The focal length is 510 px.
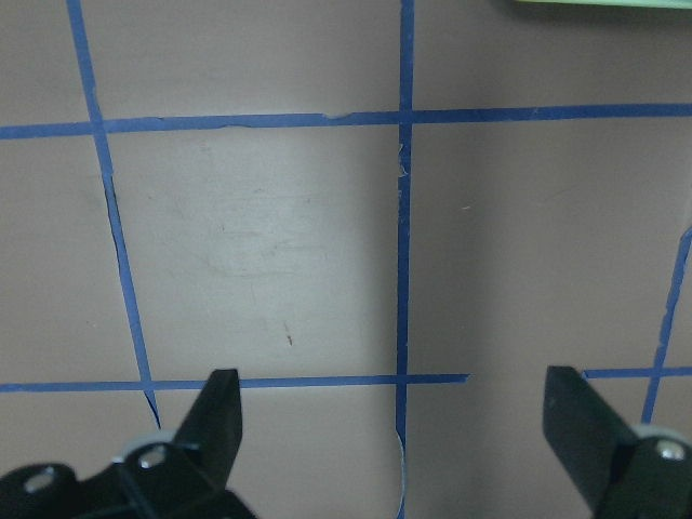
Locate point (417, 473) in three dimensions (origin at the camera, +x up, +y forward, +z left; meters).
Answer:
(-0.219, 0.514, -0.064)

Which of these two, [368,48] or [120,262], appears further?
[120,262]

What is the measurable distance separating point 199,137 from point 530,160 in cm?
26.2

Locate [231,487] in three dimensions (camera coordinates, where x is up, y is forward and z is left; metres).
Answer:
(-0.236, 0.519, 0.126)

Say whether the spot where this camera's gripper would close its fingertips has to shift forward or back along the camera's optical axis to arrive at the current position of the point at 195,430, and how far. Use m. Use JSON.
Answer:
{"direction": "back", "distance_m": 0.049}

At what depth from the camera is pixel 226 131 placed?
39.4 cm

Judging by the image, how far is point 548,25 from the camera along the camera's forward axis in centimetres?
37.0

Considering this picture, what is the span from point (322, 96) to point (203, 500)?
1.135ft

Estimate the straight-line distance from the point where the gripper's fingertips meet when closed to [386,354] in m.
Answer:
0.310

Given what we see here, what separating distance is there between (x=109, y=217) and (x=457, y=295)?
302mm

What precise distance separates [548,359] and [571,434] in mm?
369

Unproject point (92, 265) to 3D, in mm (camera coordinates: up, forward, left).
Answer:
(-7, 432, 225)

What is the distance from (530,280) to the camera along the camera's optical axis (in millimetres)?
440

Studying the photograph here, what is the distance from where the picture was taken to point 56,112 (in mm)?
388

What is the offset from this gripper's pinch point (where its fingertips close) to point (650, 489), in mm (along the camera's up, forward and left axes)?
(-1, -74, -39)

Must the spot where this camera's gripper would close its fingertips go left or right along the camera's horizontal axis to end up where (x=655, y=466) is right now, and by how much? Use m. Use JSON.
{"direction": "right", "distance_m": 0.045}

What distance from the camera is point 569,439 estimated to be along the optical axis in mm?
127

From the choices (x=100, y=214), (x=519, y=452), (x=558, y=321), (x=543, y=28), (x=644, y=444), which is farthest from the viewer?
(x=519, y=452)

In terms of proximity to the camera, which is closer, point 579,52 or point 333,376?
point 579,52

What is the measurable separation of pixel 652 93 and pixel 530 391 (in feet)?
0.911

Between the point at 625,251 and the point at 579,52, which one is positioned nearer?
the point at 579,52

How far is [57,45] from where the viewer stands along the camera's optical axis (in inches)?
14.63

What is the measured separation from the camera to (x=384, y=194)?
41.2 cm

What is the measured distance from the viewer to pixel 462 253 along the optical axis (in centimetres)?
43.1

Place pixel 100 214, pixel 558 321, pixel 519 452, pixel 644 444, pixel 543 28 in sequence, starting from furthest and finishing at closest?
1. pixel 519 452
2. pixel 558 321
3. pixel 100 214
4. pixel 543 28
5. pixel 644 444

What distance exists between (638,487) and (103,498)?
0.096 metres

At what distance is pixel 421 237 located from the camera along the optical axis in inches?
16.75
